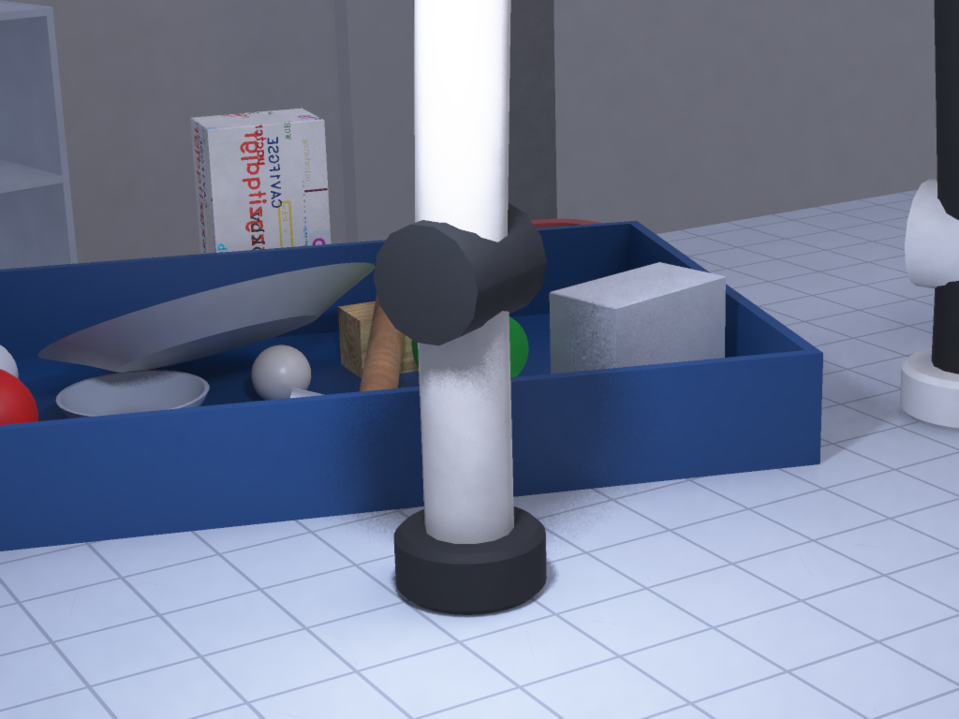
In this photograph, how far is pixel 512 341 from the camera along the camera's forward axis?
119.7 cm

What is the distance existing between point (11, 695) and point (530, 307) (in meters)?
0.71

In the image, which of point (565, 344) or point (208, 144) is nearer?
point (565, 344)

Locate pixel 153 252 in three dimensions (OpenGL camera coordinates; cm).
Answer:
(-76.2, 25.0, -415.0)

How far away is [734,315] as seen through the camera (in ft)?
4.11

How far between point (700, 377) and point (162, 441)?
0.33m

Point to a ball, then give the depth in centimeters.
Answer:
[280, 373], 125.8 centimeters

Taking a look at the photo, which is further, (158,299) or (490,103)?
(158,299)

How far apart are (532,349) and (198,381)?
0.28 meters

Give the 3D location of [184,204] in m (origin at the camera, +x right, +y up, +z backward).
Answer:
(-0.683, 0.358, -4.111)

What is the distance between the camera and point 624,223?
148.8 centimetres

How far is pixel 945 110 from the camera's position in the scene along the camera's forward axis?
1.14 meters

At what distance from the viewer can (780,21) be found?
3.91 meters

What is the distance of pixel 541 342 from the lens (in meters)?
1.41

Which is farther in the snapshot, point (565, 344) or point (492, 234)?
point (565, 344)

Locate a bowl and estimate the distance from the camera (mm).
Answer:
[132,393], 1276 mm

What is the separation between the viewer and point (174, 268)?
1.42 metres

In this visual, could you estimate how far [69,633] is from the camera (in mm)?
936

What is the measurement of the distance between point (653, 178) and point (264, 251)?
2.68 meters
